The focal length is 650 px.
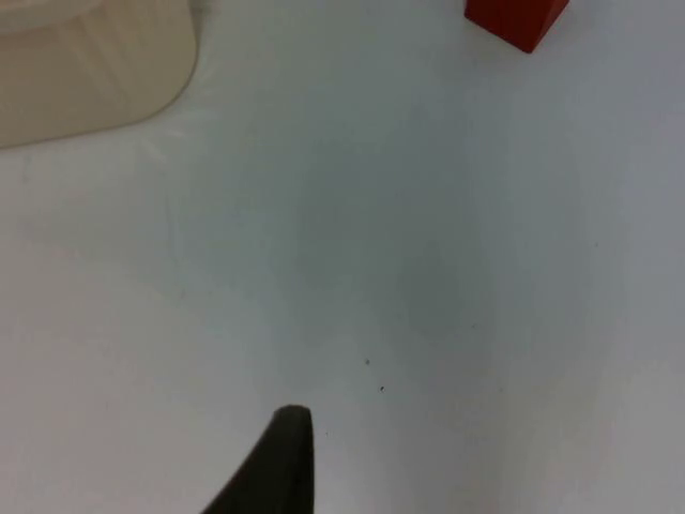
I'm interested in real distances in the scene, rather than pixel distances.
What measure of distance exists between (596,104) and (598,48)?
0.130ft

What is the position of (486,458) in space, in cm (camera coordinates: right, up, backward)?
(7.7, -9.8, -35.0)

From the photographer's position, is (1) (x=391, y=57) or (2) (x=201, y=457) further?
(1) (x=391, y=57)

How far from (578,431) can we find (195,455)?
0.206 meters

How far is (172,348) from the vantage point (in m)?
0.370

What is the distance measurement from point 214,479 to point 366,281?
0.137 m

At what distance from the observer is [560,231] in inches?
15.10

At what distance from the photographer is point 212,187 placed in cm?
39.7

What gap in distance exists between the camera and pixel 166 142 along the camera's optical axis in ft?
1.331

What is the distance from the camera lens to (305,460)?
0.100 m

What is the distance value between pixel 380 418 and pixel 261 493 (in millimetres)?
276

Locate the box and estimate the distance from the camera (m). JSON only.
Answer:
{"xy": [97, 59], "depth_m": 0.347}

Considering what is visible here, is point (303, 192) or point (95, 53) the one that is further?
point (303, 192)

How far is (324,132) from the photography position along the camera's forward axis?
40.5 cm

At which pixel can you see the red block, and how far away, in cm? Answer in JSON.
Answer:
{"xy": [516, 19], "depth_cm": 39.5}

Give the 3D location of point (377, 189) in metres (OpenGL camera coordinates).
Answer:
(0.022, 0.052, -0.394)

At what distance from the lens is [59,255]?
38.7cm

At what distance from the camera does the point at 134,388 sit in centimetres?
36.5
